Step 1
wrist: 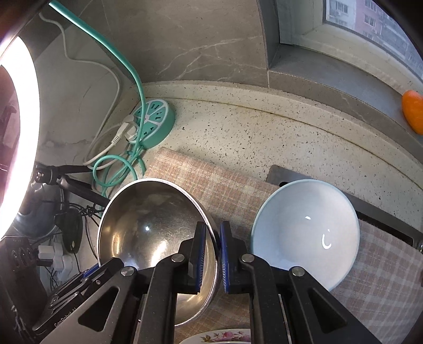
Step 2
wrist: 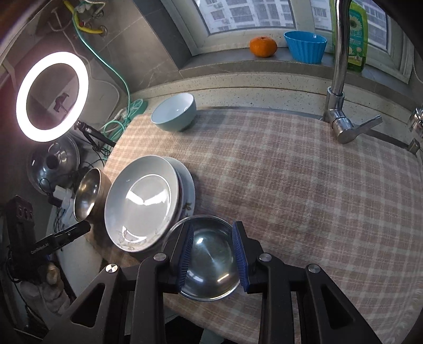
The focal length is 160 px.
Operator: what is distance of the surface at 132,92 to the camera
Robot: 61.0 centimeters
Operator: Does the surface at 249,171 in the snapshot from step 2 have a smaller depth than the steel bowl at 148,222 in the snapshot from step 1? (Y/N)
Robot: N
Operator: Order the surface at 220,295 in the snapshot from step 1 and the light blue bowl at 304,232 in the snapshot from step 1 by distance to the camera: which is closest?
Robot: the light blue bowl at 304,232 in the snapshot from step 1
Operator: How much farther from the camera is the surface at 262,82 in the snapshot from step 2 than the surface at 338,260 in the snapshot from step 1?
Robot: 26.7 centimeters
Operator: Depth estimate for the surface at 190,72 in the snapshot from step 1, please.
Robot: 25.8 centimeters
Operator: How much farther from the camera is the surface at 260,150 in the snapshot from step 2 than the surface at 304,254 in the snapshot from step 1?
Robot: 13.8 centimeters
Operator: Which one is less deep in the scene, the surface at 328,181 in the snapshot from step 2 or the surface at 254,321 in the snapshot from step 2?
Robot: the surface at 254,321 in the snapshot from step 2
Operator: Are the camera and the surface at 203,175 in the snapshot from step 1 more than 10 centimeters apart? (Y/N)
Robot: Y
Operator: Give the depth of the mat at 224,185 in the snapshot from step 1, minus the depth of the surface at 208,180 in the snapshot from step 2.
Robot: -7.1 centimeters
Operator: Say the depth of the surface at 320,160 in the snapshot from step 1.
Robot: 21.6 centimeters
